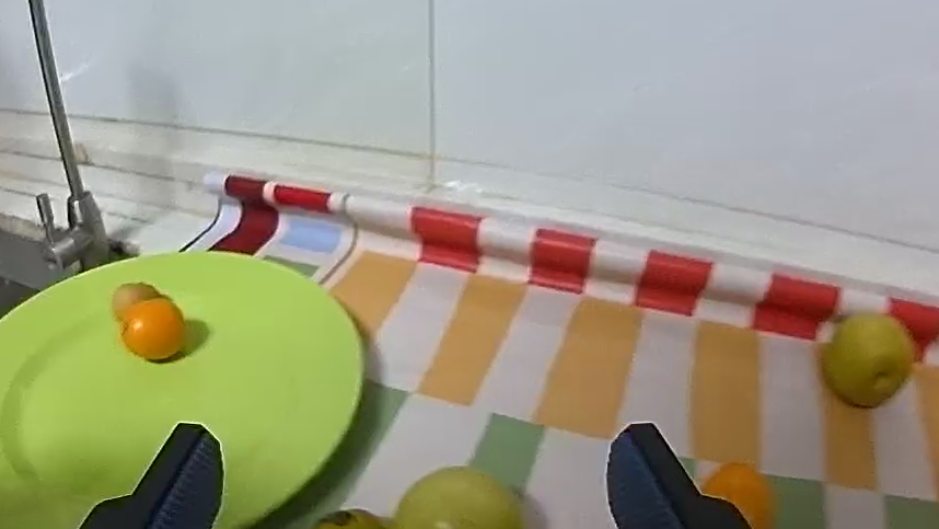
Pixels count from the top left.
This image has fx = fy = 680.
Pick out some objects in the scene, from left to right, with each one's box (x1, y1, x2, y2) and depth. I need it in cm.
small orange fruit: [120, 296, 185, 363], 32.5 cm
green round fruit: [821, 314, 916, 409], 27.7 cm

